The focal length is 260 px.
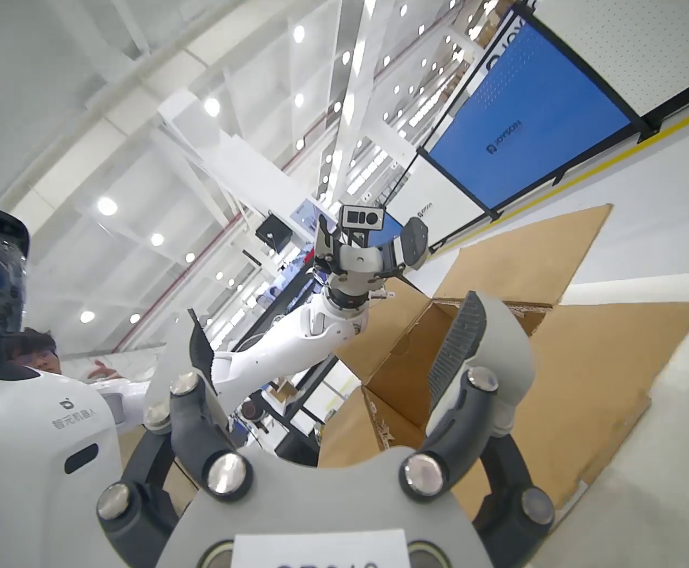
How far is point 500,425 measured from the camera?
0.254ft

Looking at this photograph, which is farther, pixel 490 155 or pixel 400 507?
pixel 490 155

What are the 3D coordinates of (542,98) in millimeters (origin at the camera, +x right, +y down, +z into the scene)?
(1427, -1328, 1793)

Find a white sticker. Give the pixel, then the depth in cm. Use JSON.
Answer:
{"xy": [318, 551], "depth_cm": 5.2}

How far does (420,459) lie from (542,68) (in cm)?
255.5

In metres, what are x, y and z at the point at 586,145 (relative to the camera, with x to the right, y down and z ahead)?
(1.786, -1.012, 1.843)

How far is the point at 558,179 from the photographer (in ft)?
7.135

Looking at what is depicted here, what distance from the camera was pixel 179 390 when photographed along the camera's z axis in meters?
0.080

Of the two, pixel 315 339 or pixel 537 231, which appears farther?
pixel 315 339

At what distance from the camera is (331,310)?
42.7 centimetres

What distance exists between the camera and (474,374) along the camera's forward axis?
0.253ft

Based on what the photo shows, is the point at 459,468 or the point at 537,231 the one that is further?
the point at 537,231

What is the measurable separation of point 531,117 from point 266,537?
8.927 ft

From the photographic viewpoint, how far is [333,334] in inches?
17.74

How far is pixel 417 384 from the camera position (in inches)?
21.51

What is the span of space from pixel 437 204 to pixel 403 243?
3.236 meters

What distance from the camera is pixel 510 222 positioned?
2415 millimetres

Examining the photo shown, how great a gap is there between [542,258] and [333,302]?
27.8 cm
